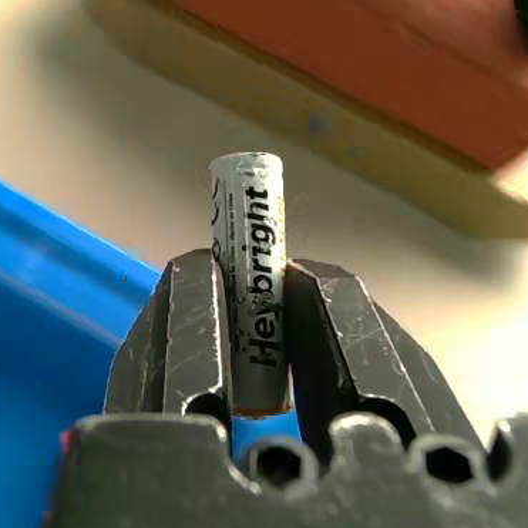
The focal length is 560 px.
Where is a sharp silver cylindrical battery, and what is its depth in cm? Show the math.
Position in the image: (248, 283)
Edges: (245, 152), (255, 415)
Size in the image = sqrt((255 - 245)^2 + (415 - 152)^2) = 263 px
Real size ≈ 4.7 cm
Depth = focal length * real size / size in the image = 560 * 4.7 / 263 = 10.0 cm
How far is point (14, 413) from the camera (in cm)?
22.0
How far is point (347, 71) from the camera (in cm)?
26.5
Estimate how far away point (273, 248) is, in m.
0.101
